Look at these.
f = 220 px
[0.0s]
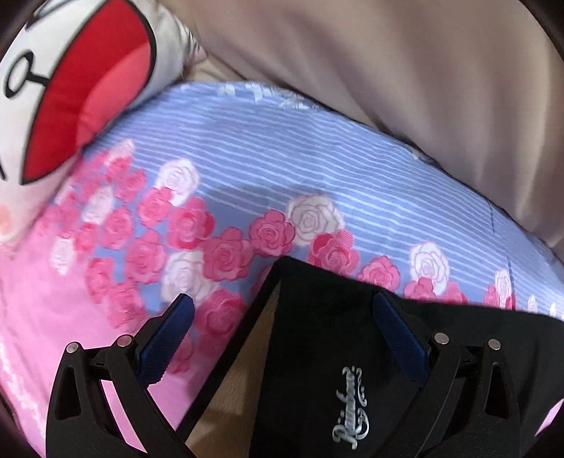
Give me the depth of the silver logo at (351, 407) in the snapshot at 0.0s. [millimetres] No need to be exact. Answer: 83
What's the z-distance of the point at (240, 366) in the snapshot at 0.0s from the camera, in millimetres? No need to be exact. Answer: 94
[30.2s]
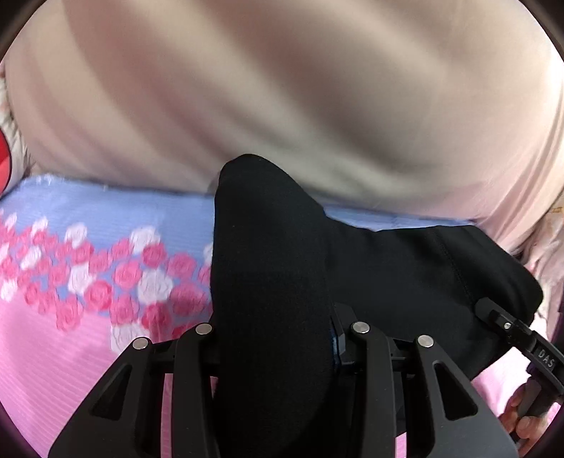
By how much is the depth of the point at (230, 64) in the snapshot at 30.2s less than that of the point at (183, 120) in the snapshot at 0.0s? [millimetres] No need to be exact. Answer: 56
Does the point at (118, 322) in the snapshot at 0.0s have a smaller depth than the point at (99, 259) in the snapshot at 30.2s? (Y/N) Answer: Y.
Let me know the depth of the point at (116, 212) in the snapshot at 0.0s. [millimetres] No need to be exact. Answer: 128
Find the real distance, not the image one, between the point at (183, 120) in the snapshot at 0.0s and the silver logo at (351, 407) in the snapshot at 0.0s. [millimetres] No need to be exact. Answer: 248
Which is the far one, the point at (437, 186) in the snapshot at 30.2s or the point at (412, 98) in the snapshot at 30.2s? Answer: point at (437, 186) in the snapshot at 30.2s
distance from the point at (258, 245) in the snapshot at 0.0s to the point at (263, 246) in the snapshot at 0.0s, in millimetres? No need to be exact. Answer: 3
